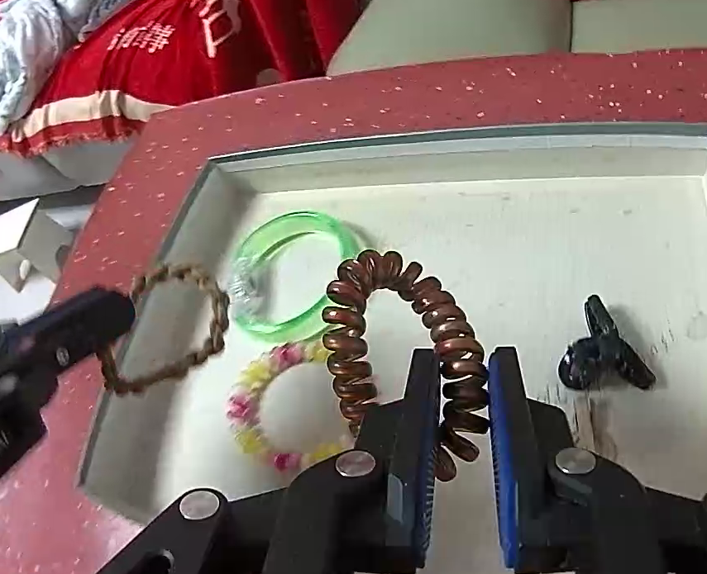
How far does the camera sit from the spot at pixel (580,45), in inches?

~18.2 in

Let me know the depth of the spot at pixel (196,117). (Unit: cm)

~42.3 cm

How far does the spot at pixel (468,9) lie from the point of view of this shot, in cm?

~47.8 cm

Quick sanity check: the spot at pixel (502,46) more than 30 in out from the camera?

no

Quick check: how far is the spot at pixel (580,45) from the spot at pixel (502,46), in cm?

~10.4 cm

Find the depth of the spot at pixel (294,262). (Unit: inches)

~11.0 in

